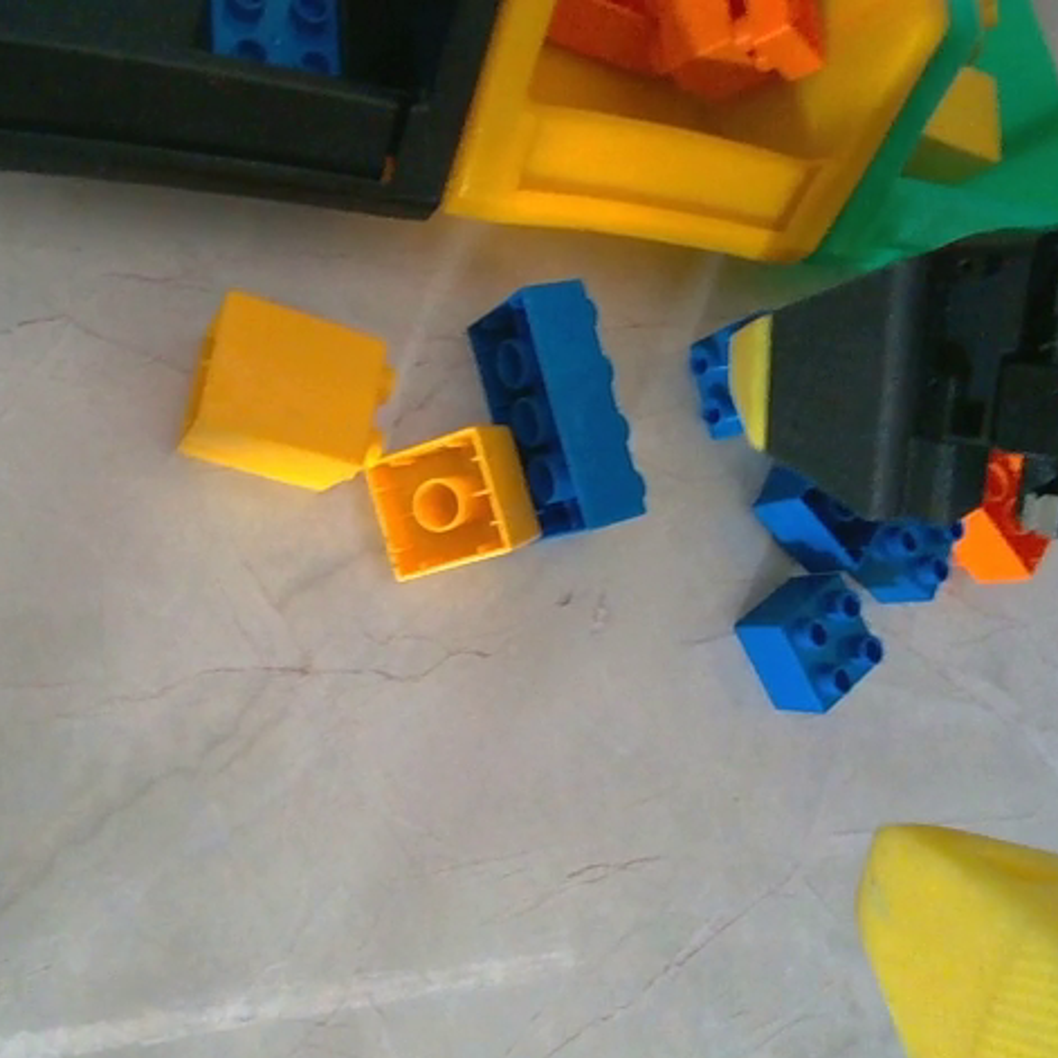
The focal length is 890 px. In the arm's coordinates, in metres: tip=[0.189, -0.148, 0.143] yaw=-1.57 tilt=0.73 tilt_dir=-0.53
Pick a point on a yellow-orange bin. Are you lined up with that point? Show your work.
Yellow-orange bin: pixel (573, 144)
Where the gripper would land if lowered straight down: (188, 770)
Gap right in the image ≈ 0.078 m
Gap up in the image ≈ 0.150 m
Image right, in the arm's axes = (cos(yaw), sin(yaw)) = (cos(-1.57), sin(-1.57)) = (0.001, -1.000)
Image up, in the arm's axes = (-sin(yaw), cos(yaw)) = (1.000, 0.001)
Move = gap right × image right + gap up × image up = 0.078 × (0.001, -1.000) + 0.150 × (1.000, 0.001) = (0.150, -0.078) m
New position = tip + move = (0.189, -0.148) + (0.150, -0.078) = (0.339, -0.226) m
Length of the move = √(0.150² + (-0.078)²) = 0.169 m
Lined up (within 0.02 m)? 0.169 ≥ 0.02, so no
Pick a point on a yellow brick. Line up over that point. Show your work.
Yellow brick: pixel (290, 382)
Where the gripper would land if lowered straight down: (188, 770)
Gap right in the image ≈ 0.013 m
Gap up in the image ≈ 0.086 m
Image right, in the arm's axes = (cos(yaw), sin(yaw)) = (cos(-1.57), sin(-1.57)) = (0.001, -1.000)
Image up, in the arm's axes = (-sin(yaw), cos(yaw)) = (1.000, 0.001)
Move = gap right × image right + gap up × image up = 0.013 × (0.001, -1.000) + 0.086 × (1.000, 0.001) = (0.086, -0.013) m
New position = tip + move = (0.189, -0.148) + (0.086, -0.013) = (0.275, -0.161) m
Length of the move = √(0.086² + (-0.013)²) = 0.087 m
Lined up already (within 0.02 m)? 0.087 ≥ 0.02, so no
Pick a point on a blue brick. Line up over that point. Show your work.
Blue brick: pixel (544, 369)
Where the gripper would land if lowered straight down: (188, 770)
Gap right in the image ≈ 0.078 m
Gap up in the image ≈ 0.098 m
Image right, in the arm's axes = (cos(yaw), sin(yaw)) = (cos(-1.57), sin(-1.57)) = (0.001, -1.000)
Image up, in the arm's axes = (-sin(yaw), cos(yaw)) = (1.000, 0.001)
Move = gap right × image right + gap up × image up = 0.078 × (0.001, -1.000) + 0.098 × (1.000, 0.001) = (0.098, -0.078) m
New position = tip + move = (0.189, -0.148) + (0.098, -0.078) = (0.287, -0.226) m
Length of the move = √(0.098² + (-0.078)²) = 0.125 m
Lined up already (within 0.02 m)? 0.125 ≥ 0.02, so no
